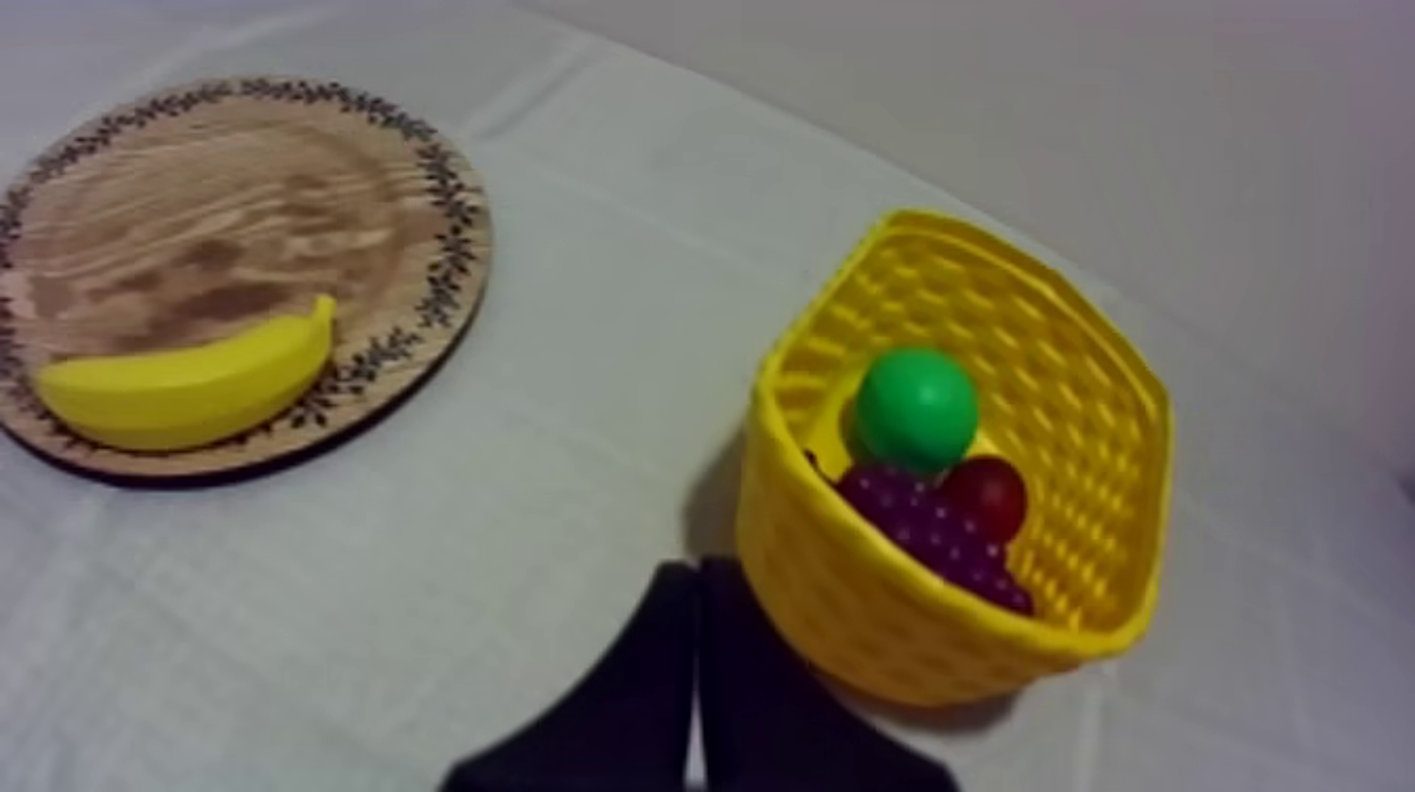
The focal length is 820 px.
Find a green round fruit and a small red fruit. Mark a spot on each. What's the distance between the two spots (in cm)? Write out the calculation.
Green round fruit: at (912, 411), depth ≈ 37.9 cm
Small red fruit: at (984, 498), depth ≈ 36.5 cm
Gap across the image ≈ 5.1 cm
Depth gap = 37.9 - 36.5 = 1.4 cm
Distance = √(gap across the image² + depth gap²) = √(5.1² + 1.4²) = 5.3 cm
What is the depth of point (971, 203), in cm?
61.0
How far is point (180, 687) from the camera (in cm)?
23.3
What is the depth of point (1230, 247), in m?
0.565
